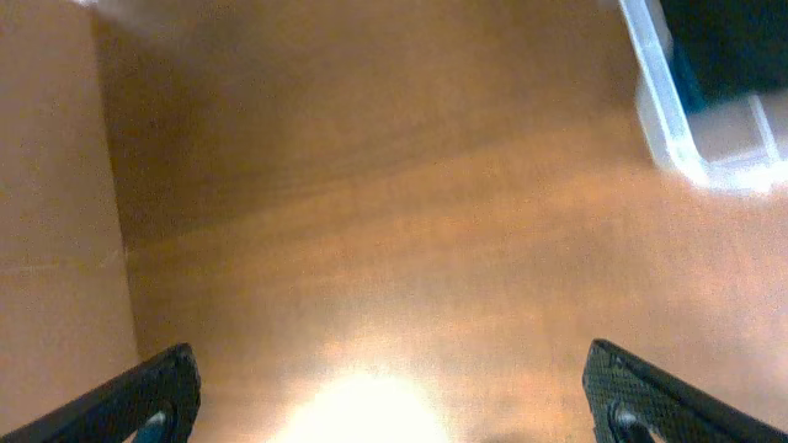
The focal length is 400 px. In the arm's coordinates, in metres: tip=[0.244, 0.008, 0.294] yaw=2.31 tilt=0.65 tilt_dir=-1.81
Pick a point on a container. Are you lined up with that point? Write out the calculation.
Container: pixel (723, 145)
Going straight down, the gripper lands at: (519, 279)
Offset right in the image ≈ 0.160 m
Offset up in the image ≈ 0.113 m
Image right, in the arm's axes = (cos(yaw), sin(yaw)) = (cos(2.31), sin(2.31)) = (-0.674, 0.739)
Image up, in the arm's axes = (-sin(yaw), cos(yaw)) = (-0.739, -0.674)
Move = offset right × image right + offset up × image up = 0.160 × (-0.674, 0.739) + 0.113 × (-0.739, -0.674) = (-0.191, 0.042) m
New position = tip + move = (0.244, 0.008) + (-0.191, 0.042) = (0.053, 0.050) m
Length of the move = √((-0.191)² + 0.042²) = 0.196 m
Lined up (within 0.02 m)? 0.196 ≥ 0.02, so no
